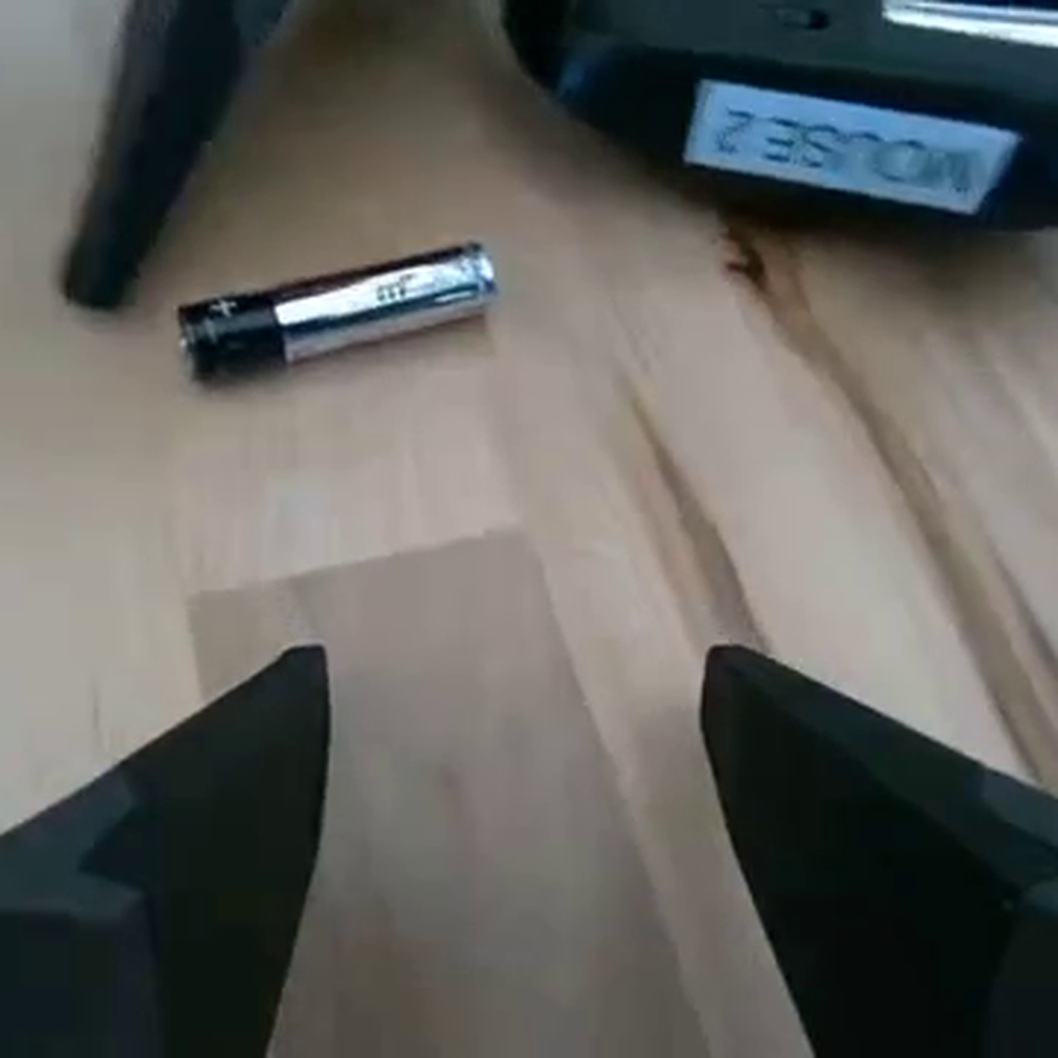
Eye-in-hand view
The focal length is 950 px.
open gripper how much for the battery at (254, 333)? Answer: 1.0 centimeters.
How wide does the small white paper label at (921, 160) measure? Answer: 1.1 centimeters.
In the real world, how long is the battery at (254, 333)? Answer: 4.6 centimeters.
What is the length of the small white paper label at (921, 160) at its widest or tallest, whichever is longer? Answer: 4.4 centimeters.
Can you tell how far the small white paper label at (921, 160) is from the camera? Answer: 13.7 centimeters.
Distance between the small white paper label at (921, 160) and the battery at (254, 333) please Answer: 9.9 centimeters.
